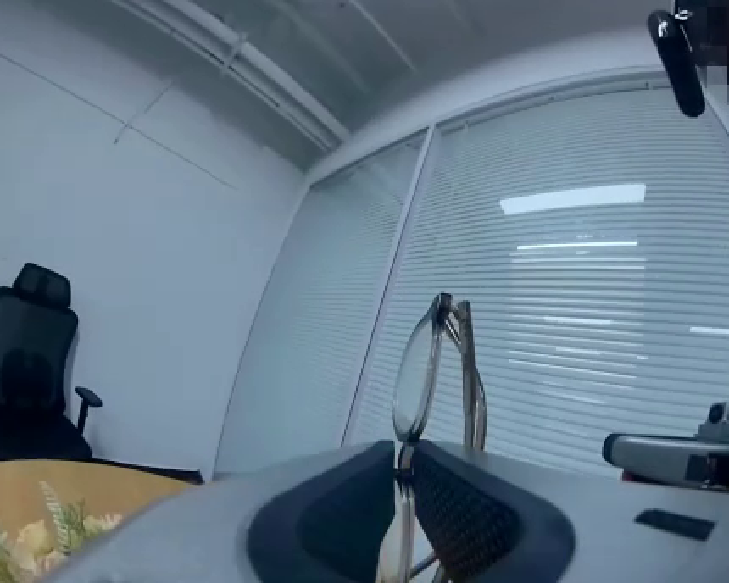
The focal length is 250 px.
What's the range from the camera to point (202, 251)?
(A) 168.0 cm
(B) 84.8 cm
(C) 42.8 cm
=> A
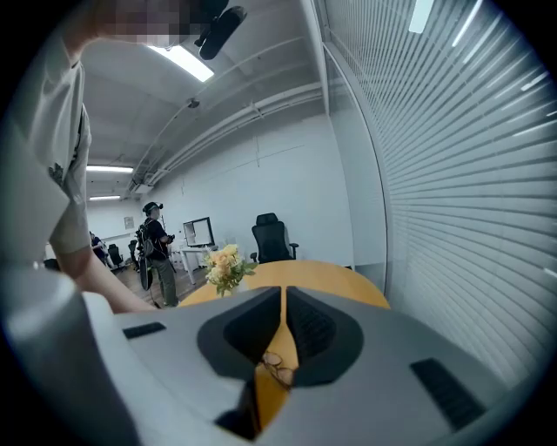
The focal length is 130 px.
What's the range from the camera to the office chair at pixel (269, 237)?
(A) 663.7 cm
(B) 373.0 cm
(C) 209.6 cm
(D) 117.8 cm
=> C
